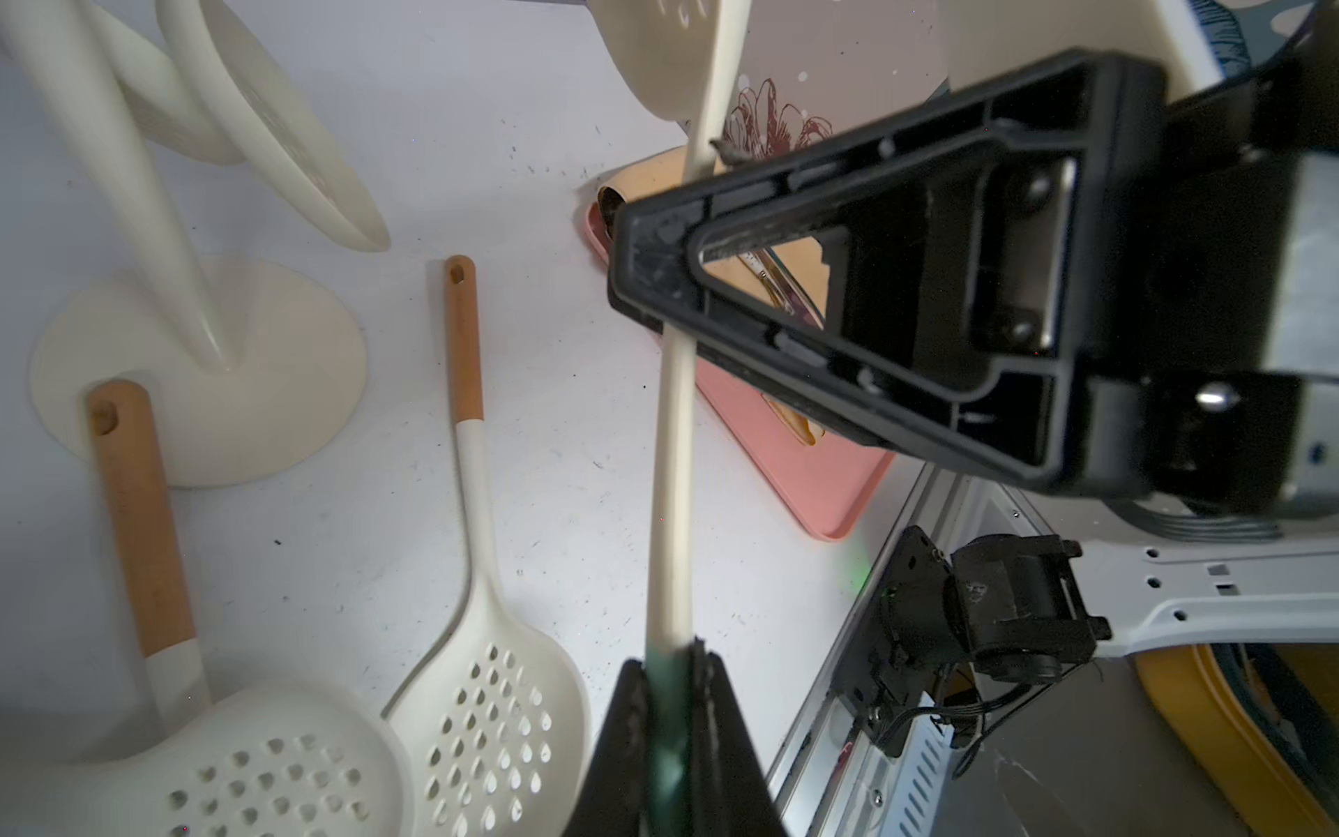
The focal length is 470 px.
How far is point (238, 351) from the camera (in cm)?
27.2
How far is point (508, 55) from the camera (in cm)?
51.0
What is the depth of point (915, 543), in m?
0.475
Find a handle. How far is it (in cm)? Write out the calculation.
Pixel: (118, 402)
Endpoints: (113, 381), (181, 723)
Size in pixels = sqrt((181 - 113)^2 + (723 - 381)^2) = 349 px
Physical size ≈ 15.4 cm
Depth = focal length * physical size / size in pixels = 470 * 15.4 / 349 = 20.7 cm
